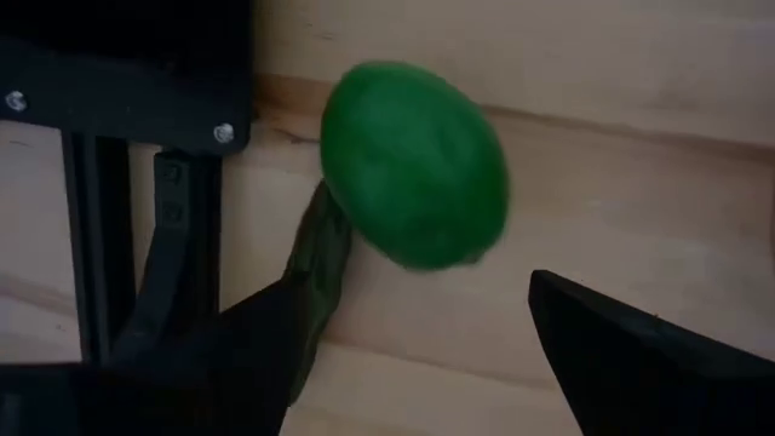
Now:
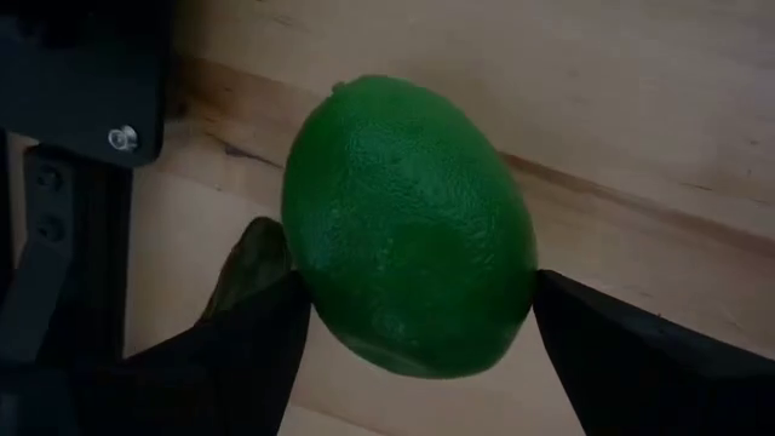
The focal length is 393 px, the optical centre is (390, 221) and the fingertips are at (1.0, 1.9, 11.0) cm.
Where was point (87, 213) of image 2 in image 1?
[197, 199]
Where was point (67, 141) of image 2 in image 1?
[184, 142]
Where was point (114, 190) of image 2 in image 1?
[212, 182]
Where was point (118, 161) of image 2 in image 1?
[220, 151]
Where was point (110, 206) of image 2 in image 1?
[210, 195]
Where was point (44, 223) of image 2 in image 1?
[168, 209]
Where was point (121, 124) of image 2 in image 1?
[221, 122]
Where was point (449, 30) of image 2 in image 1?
[450, 22]
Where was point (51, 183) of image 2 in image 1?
[173, 177]
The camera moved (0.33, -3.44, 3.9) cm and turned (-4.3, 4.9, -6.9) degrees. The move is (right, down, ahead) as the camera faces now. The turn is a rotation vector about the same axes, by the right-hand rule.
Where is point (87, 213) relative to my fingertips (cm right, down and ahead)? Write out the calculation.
In image 1: (197, 199)
Lens distortion: small
Without the rotation = (197, 199) rotated by (4.3, -4.9, 6.9) degrees = (157, 141)
Parallax in y = 141 − 213 = -72 px
Pixels from centre = 141 − 221 = -80 px
Depth = (focal length × move down − pixels from centre × move ahead) / parallax = (393 × (-3.44) − (-80) × 3.9) / (-72) = (-1351.92 − (-312)) / (-72) = -1039.92 / (-72) = 14.4 cm
Right of the camera = (x − centre x) × depth / focal length = (87 − 390) × 14.4 / 393 = -11.1 cm
Down from the camera = (y − centre y) × depth / focal length = (213 − 221) × 14.4 / 393 = -0.3 cm
From the fingertips = (right, down, depth) − fingertips = (-11.1, -0.3, 14.4) − (1.0, 1.9, 11.0) = (-12.1, -2.2, 3.4) cm
Between the fingers? no
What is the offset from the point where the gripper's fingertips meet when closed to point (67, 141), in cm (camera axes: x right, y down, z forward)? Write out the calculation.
In image 1: (184, 142)
Lens distortion: small
Without the rotation = (184, 142) rotated by (4.3, -4.9, 6.9) degrees = (148, 78)
Parallax in x = 148 − 67 = 81 px
Pixels from centre = 148 − 390 = -242 px
Depth = (focal length × move right − pixels from centre × move ahead) / parallax = (393 × 0.33 − (-242) × 3.9) / 81 = (129.69 − (-943.8)) / 81 = 1073.49 / 81 = 13.3 cm
Right of the camera ≈ -11.1 cm
Down from the camera ≈ -2.7 cm
From the fingertips = (right, down, depth) − fingertips = (-11.1, -2.7, 13.3) − (1.0, 1.9, 11.0) = (-12.1, -4.6, 2.3) cm
Between the fingers? no
